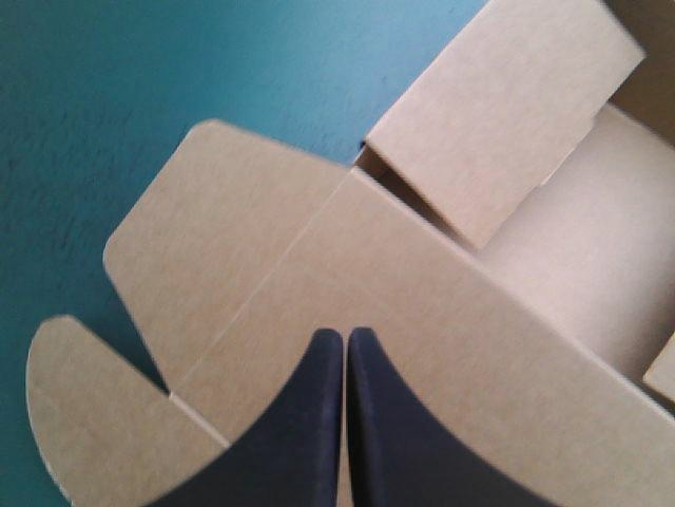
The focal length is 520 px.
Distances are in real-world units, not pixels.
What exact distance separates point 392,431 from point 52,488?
0.349 m

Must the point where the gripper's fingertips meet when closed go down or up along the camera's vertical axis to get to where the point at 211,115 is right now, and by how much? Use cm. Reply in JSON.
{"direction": "up", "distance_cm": 12.2}

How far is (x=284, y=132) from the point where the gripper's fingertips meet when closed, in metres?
0.310

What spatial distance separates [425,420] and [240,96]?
37.6cm

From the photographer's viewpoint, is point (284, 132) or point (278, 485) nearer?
point (278, 485)

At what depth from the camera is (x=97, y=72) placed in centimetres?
42.8

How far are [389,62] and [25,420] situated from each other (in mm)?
371

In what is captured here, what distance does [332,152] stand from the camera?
1.326ft

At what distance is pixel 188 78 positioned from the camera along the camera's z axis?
0.425 metres

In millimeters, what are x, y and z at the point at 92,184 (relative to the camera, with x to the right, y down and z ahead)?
(-185, -34, 398)

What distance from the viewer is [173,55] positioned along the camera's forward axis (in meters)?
0.432

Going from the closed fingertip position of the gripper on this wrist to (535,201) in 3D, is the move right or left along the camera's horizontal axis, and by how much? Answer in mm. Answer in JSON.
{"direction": "right", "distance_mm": 147}

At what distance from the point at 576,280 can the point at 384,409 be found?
1.088 feet

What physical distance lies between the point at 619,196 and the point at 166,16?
1.281ft

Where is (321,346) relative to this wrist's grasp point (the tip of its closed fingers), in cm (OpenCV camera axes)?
(-0.5, -0.8, -1.5)

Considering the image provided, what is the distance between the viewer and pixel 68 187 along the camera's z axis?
39.8 cm

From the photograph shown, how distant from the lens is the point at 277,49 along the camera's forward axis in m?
0.433

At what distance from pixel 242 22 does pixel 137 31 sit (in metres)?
0.088

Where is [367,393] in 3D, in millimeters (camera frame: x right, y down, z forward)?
(5, 28, 89)

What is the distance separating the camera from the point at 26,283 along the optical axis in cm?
37.6

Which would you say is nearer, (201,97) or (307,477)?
(307,477)

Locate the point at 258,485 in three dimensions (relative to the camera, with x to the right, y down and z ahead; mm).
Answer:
(-9, 31, 63)

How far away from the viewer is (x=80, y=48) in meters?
0.436

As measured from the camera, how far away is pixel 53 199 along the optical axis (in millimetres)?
395
